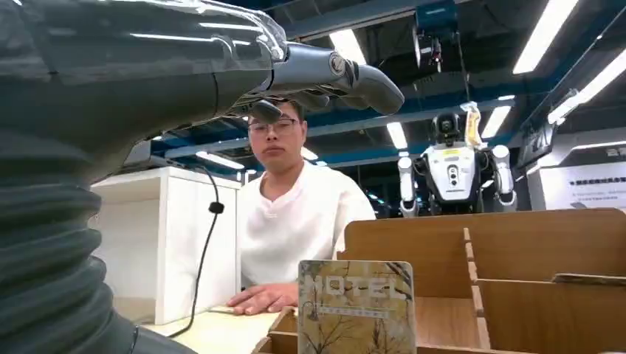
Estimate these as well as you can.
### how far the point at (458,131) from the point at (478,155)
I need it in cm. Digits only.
12.6

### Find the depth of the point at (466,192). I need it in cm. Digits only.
112.4

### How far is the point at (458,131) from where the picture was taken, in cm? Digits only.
121.3

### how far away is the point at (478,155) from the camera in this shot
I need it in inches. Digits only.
45.1

